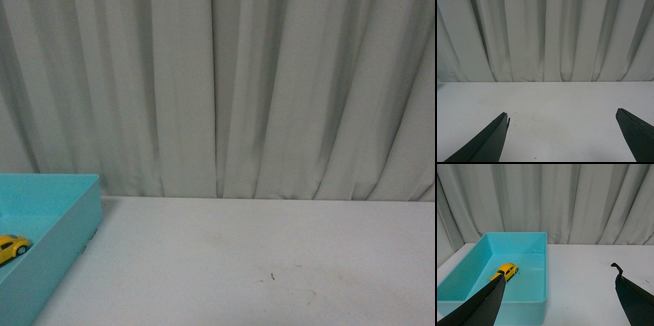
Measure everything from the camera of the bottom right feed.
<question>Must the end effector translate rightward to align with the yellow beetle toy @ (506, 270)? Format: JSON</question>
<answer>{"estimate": false}</answer>
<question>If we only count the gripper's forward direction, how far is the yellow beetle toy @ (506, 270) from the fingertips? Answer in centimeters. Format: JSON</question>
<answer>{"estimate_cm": 24.4}</answer>
